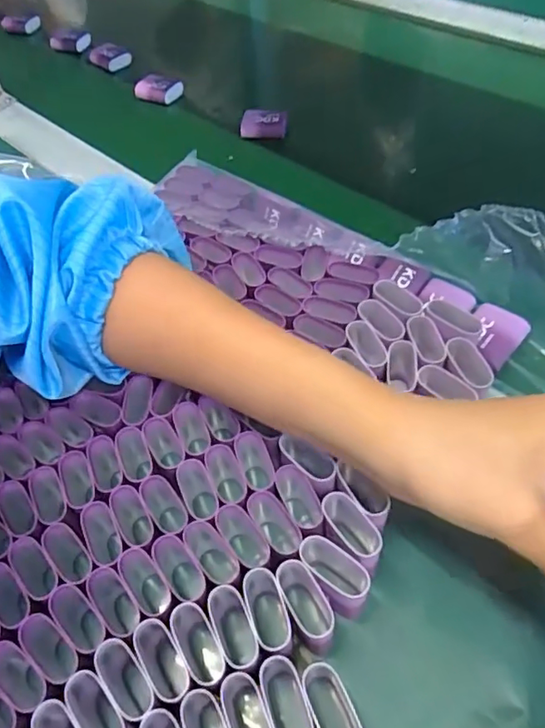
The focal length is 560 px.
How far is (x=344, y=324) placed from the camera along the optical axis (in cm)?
33.5

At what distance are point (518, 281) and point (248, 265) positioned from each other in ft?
0.574

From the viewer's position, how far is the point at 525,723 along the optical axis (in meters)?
0.245

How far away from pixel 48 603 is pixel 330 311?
0.219 m

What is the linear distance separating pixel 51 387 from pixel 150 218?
10.8 cm

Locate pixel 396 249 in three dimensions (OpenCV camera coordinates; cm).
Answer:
(7.6, -7.1, 34.8)

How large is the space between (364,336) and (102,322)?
0.513 feet

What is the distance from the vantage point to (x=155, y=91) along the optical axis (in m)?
0.592

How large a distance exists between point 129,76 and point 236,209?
384 mm

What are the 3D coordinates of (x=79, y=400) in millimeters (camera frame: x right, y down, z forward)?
(-114, 21, 321)

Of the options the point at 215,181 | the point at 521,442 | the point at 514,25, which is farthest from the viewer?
the point at 514,25

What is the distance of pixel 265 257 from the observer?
0.376 m

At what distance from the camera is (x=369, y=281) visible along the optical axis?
13.91 inches

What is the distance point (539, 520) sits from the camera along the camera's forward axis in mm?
208

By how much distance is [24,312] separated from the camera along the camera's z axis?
0.863 feet

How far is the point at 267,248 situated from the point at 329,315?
7.2cm

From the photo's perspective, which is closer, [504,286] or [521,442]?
[521,442]

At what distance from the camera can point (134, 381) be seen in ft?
1.068

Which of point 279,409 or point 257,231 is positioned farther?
point 257,231

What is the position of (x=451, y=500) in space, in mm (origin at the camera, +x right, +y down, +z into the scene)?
(69, 53, 220)

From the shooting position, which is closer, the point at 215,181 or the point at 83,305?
the point at 83,305

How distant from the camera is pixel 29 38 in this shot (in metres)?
0.753

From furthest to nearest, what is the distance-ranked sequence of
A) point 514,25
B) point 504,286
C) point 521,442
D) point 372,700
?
point 514,25
point 504,286
point 372,700
point 521,442
